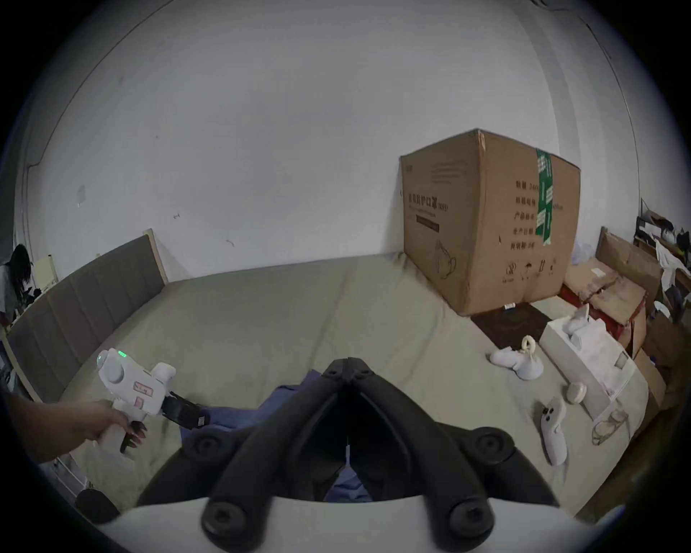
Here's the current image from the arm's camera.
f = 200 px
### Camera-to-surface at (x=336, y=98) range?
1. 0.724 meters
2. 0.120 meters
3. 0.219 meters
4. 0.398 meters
1.

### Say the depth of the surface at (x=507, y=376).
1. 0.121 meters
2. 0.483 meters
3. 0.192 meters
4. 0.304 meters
4.

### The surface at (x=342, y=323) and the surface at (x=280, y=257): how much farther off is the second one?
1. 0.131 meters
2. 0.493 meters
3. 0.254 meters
2.

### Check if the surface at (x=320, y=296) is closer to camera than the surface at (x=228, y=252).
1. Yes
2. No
1.

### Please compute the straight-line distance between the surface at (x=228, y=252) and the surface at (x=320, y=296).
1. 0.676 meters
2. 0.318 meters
1.

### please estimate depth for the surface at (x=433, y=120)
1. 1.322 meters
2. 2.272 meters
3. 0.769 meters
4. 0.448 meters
3.

